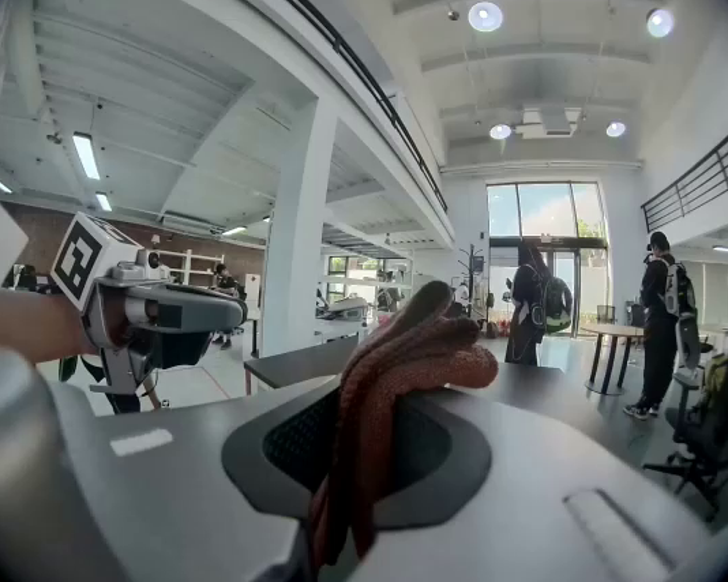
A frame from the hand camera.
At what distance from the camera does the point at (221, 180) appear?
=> 101.0 in
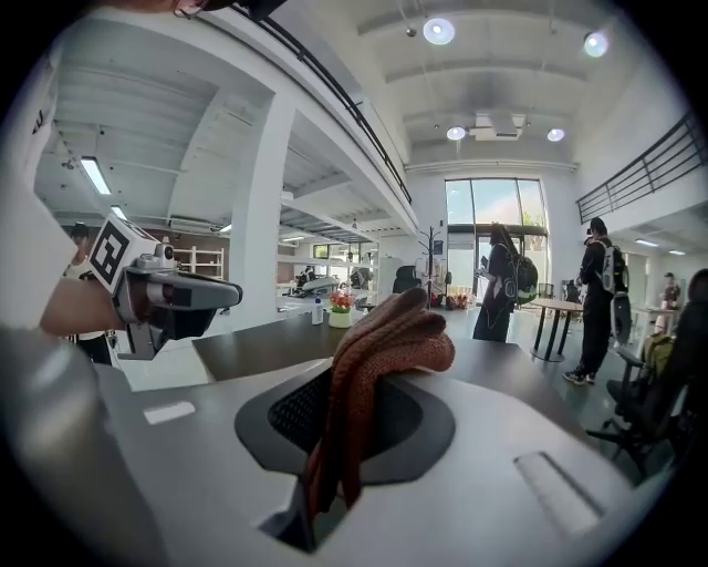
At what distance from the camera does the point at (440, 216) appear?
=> 196.7 in
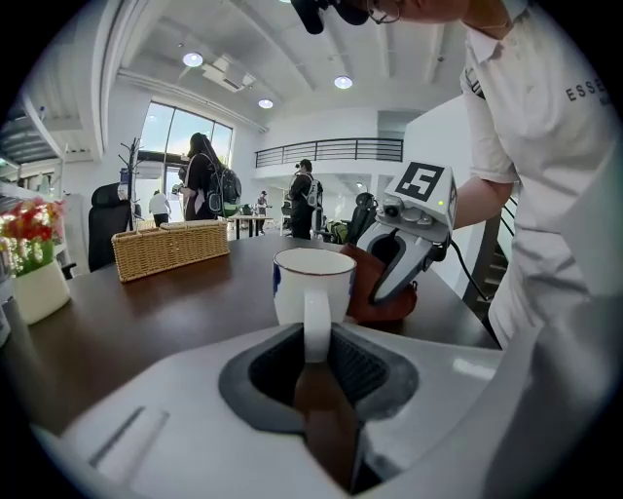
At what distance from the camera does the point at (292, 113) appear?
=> 183.7 in
